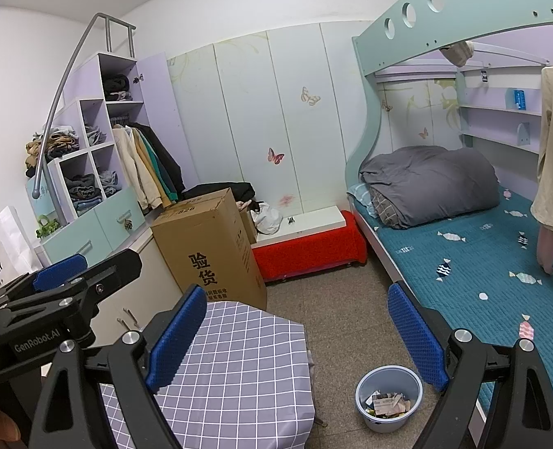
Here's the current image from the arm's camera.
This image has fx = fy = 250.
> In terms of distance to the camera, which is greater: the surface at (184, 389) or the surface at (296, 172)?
The surface at (296, 172)
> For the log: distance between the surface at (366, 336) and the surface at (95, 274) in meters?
Roughly 1.4 meters
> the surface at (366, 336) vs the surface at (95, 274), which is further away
The surface at (366, 336)
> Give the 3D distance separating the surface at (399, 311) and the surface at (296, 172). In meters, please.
Roughly 1.8 meters
